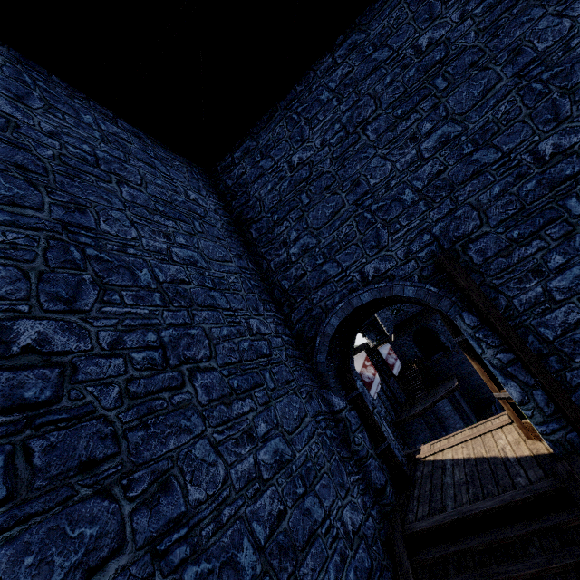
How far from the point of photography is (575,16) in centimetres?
496

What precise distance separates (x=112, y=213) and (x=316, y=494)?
5.13 m

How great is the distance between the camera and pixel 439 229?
5594 mm

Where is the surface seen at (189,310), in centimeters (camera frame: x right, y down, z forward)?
(-152, 31, 440)

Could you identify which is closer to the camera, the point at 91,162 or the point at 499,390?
the point at 91,162

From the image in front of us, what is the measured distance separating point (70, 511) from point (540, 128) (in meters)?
7.94

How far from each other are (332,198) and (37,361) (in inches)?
234

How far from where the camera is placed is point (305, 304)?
682 cm

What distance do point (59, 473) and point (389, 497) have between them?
5497 mm

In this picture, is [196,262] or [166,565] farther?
[196,262]

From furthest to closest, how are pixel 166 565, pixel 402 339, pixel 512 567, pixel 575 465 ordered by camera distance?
pixel 402 339, pixel 575 465, pixel 512 567, pixel 166 565

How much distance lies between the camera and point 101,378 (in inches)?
111

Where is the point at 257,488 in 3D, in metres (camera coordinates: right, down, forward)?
(-0.39, 2.40, 3.50)

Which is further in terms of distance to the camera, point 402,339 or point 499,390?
point 402,339

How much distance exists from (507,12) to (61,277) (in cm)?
861

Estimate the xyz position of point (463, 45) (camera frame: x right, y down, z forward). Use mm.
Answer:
(3441, -4843, 5750)

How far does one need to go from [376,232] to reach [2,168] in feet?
19.2

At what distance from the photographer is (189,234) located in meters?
5.70

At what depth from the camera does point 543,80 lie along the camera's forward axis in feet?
16.7

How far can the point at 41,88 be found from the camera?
4688 mm

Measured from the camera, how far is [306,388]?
19.2 ft

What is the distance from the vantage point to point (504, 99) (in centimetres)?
532

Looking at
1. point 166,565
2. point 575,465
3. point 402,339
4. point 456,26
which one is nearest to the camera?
point 166,565
